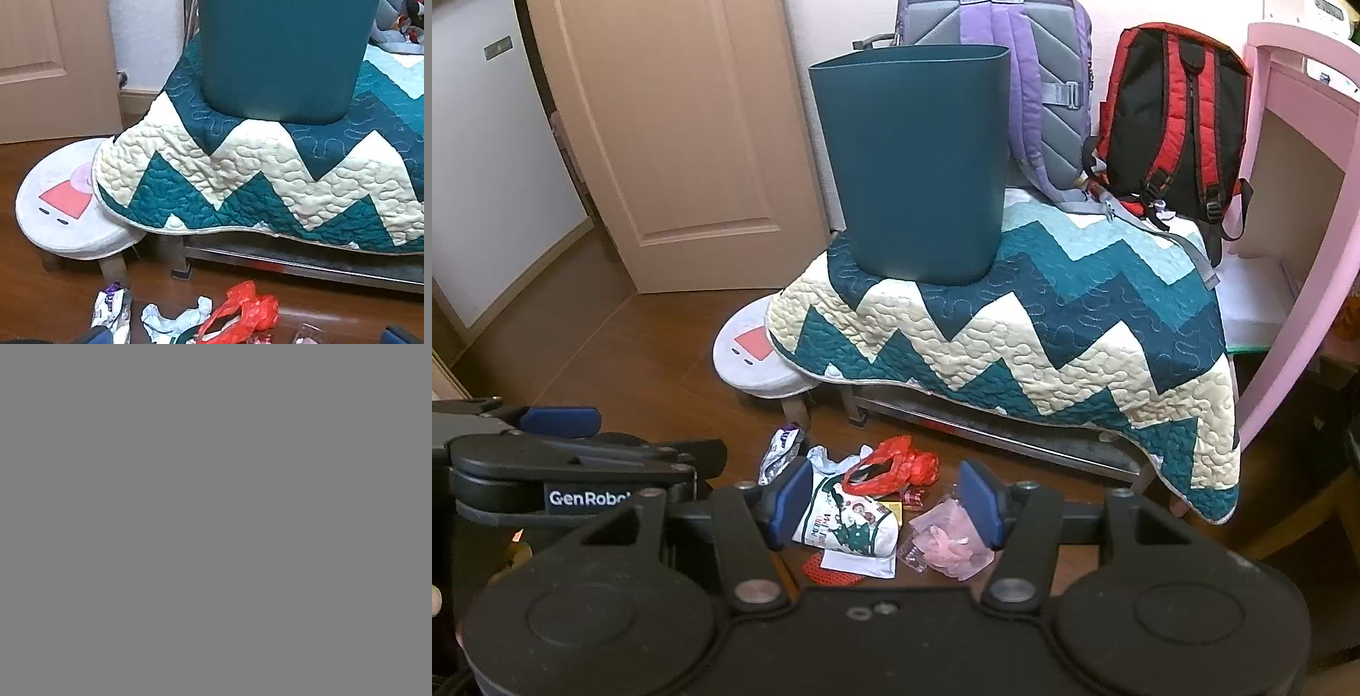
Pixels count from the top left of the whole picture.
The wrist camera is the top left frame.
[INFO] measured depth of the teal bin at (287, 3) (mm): 434
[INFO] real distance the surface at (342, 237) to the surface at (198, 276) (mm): 327
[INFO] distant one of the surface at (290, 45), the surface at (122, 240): surface at (122, 240)
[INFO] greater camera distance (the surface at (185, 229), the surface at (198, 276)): surface at (198, 276)
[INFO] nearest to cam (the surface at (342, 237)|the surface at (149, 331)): surface at (342, 237)
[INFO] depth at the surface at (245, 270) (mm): 839
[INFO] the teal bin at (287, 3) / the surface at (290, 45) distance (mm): 55
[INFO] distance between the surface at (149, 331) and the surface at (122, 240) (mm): 174
